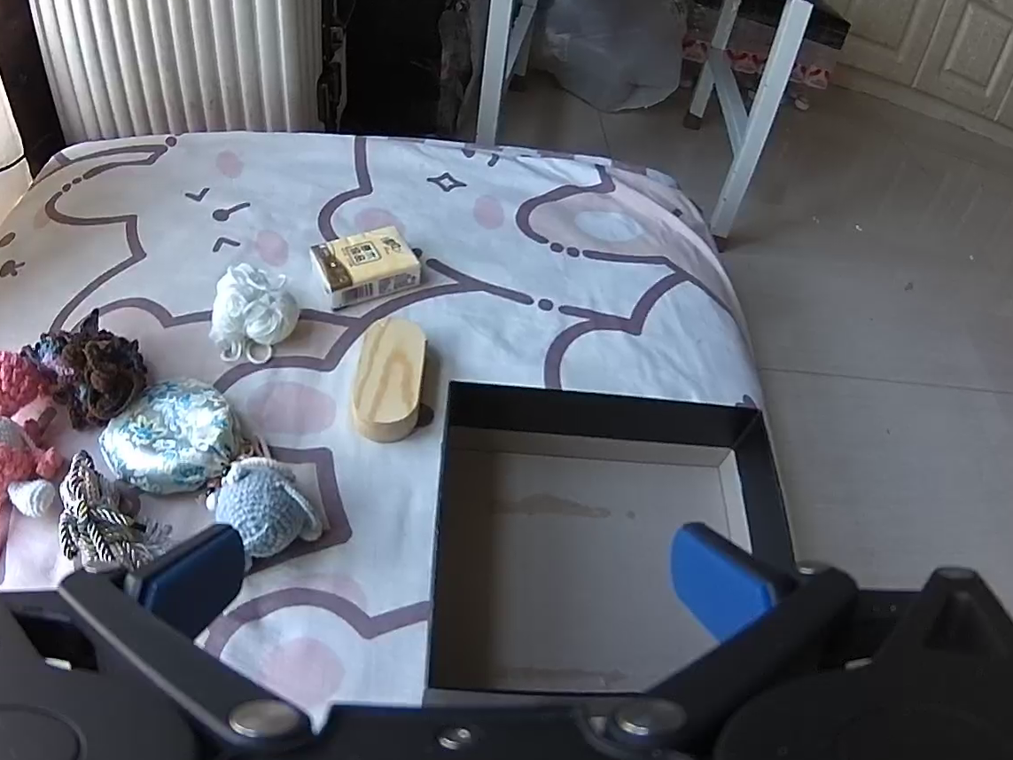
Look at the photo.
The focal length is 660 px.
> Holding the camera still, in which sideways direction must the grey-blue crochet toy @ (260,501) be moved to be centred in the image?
right
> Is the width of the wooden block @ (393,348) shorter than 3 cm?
no
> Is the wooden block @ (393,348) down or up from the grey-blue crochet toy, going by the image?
up
